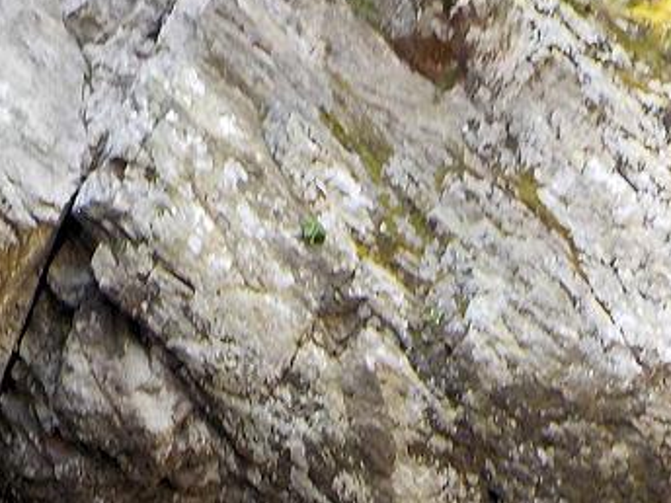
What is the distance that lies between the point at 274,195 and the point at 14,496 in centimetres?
270

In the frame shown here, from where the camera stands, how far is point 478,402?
262 inches

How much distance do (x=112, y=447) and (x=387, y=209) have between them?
2.55 metres

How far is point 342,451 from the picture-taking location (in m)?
6.42

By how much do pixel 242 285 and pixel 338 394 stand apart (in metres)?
0.94

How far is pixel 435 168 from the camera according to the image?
24.0ft

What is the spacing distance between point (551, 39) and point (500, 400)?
2688 millimetres

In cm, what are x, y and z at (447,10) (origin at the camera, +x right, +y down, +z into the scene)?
(82, -181, 767)

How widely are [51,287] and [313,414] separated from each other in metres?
1.91

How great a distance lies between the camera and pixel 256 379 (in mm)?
6308

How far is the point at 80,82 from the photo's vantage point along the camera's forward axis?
6946 millimetres

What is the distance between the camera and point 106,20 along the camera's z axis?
7.38 meters

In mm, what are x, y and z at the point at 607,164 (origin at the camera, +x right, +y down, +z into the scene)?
(1850, -601, 7229)

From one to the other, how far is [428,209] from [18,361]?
3048 mm

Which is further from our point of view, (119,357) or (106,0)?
(106,0)

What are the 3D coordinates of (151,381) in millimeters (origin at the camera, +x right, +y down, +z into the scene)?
(-1179, 829, 6193)

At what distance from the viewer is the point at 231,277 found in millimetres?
6356

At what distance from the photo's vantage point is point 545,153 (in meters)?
7.27

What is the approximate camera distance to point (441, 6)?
302 inches

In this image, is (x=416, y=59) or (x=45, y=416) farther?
(x=416, y=59)

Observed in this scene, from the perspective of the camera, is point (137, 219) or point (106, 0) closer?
point (137, 219)
